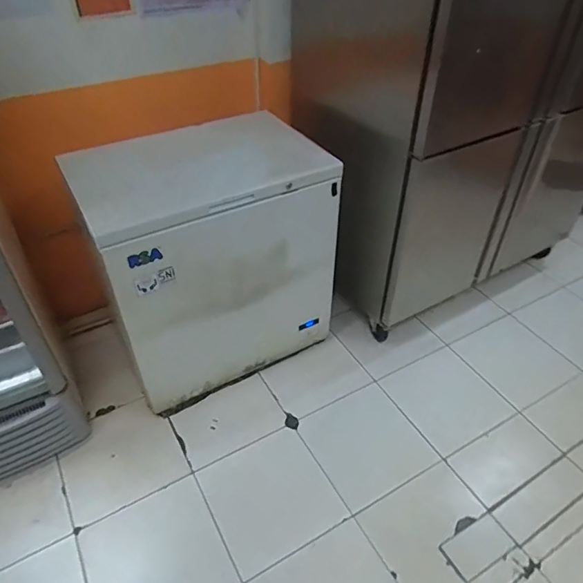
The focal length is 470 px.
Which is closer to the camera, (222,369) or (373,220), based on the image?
(222,369)

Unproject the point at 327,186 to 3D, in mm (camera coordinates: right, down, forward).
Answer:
(118, -342, 1540)

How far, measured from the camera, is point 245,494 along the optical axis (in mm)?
1594

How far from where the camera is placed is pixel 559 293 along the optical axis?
2.278 metres

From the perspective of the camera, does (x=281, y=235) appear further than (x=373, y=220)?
No

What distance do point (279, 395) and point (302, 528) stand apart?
482mm

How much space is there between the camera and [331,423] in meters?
1.791

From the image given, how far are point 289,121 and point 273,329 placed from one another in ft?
3.031

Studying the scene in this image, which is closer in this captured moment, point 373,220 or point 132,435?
point 132,435

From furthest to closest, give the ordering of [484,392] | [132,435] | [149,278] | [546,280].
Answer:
[546,280], [484,392], [132,435], [149,278]

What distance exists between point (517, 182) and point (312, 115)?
0.899 m

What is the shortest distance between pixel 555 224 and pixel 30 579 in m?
2.492

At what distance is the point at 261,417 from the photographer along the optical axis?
1794 millimetres

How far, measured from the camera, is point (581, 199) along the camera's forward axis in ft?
7.078

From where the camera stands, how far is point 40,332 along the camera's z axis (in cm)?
143.7

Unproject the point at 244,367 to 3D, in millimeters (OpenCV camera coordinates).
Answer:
(-183, 297, 1862)

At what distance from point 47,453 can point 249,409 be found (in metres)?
0.702

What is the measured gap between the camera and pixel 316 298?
72.48 inches

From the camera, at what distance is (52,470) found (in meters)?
1.593

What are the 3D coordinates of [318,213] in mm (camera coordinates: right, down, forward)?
(90, -263, 1605)

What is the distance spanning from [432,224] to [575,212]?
1005mm

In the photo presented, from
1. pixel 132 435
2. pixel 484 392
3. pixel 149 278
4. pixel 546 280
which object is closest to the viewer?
pixel 149 278

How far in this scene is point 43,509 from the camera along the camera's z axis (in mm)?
1507
